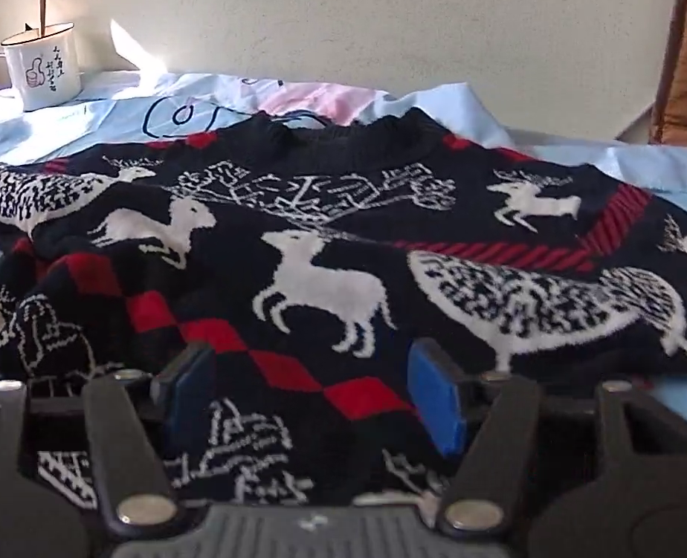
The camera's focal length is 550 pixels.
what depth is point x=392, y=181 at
Estimated at 32.7 cm.
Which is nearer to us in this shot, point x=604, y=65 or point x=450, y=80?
Going with point x=604, y=65.
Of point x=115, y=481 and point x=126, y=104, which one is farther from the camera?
point x=126, y=104
